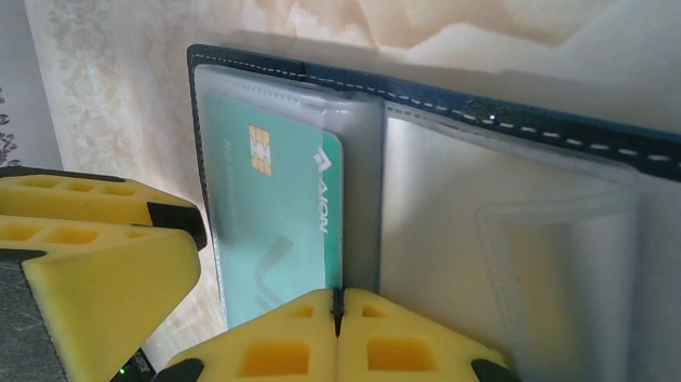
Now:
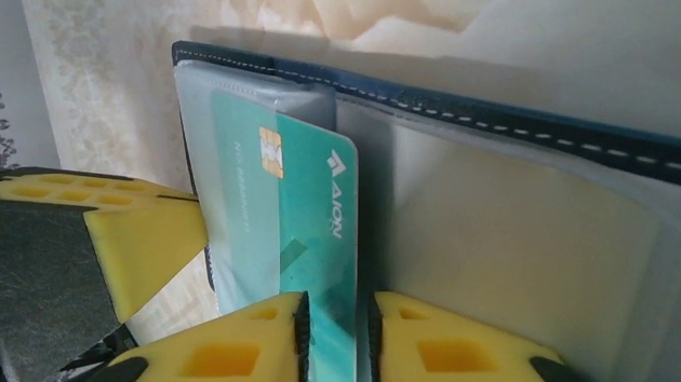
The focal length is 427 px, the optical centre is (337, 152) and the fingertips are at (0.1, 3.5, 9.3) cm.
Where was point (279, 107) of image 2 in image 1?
[329, 119]
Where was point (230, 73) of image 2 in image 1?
[259, 82]
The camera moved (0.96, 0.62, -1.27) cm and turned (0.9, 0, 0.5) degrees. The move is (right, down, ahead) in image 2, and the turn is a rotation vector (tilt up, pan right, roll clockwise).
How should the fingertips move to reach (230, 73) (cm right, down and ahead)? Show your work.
Same point in image 1: (259, 82)
Lens distortion: small
Corrected for the turn = (259, 82) rotated by (-0.9, 0, -0.5) degrees = (259, 90)
Parallax in x = 259 − 230 = 29 px
Pixels from centre = 259 − 337 = -78 px
Depth = (focal length × move right − pixels from centre × move ahead) / parallax = (427 × 0.96 − (-78) × (-1.27)) / 29 = (409.92 − 99.06) / 29 = 310.86 / 29 = 10.7 cm
Right of the camera = (x − centre x) × depth / focal length = (230 − 337) × 10.7 / 427 = -2.7 cm
Down from the camera = (y − centre y) × depth / focal length = (73 − 152) × 10.7 / 427 = -2.0 cm
From the fingertips = (right, down, depth) − fingertips = (-2.7, -2.0, 10.7) − (0.1, 3.5, 9.3) = (-2.8, -5.5, 1.4) cm
Between the fingers? no
